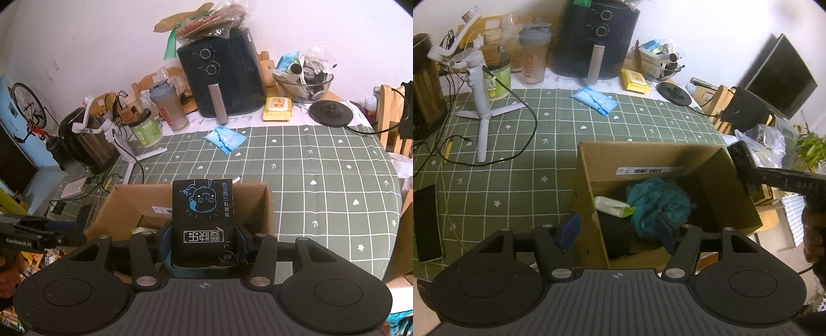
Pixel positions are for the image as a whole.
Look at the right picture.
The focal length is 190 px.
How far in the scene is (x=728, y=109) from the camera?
2.355 feet

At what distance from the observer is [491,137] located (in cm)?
37.2

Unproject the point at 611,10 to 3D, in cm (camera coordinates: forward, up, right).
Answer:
(39.6, 45.4, -2.0)

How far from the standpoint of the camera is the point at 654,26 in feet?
2.424

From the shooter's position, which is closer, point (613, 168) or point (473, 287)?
point (473, 287)

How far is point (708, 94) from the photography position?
111.3 centimetres

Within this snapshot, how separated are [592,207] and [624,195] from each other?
15.2cm

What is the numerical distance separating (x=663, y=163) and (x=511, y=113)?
397 millimetres

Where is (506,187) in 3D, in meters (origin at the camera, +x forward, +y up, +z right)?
(0.327, -0.031, -0.218)

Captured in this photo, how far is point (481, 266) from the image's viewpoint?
2.17 inches

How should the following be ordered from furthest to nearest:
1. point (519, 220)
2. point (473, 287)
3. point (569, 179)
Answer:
point (569, 179) > point (519, 220) > point (473, 287)

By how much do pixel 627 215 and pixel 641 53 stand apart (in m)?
0.589

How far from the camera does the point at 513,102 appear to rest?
45.3 cm

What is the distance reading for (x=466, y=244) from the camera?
0.803 feet

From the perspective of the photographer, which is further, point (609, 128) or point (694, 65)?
point (694, 65)

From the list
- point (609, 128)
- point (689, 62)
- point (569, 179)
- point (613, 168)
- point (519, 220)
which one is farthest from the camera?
point (689, 62)

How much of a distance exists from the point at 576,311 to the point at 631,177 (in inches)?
10.58

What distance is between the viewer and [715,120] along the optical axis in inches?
30.81

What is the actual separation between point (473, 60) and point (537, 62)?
23.1 cm

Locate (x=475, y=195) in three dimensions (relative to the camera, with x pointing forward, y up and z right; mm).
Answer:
(297, -45, -277)

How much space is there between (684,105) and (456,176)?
0.759 metres

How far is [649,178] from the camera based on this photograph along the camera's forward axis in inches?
12.35

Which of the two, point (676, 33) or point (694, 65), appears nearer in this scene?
point (676, 33)
